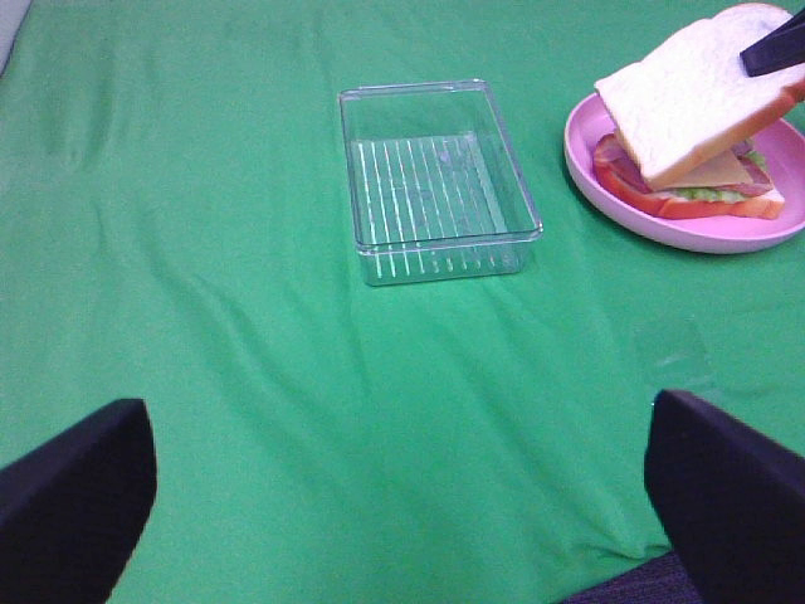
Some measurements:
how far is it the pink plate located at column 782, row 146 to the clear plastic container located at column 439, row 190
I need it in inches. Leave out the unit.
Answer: 11.9
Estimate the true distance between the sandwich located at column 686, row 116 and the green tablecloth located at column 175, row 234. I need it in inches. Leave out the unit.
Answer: 15.8
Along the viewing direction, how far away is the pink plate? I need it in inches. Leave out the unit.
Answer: 21.5
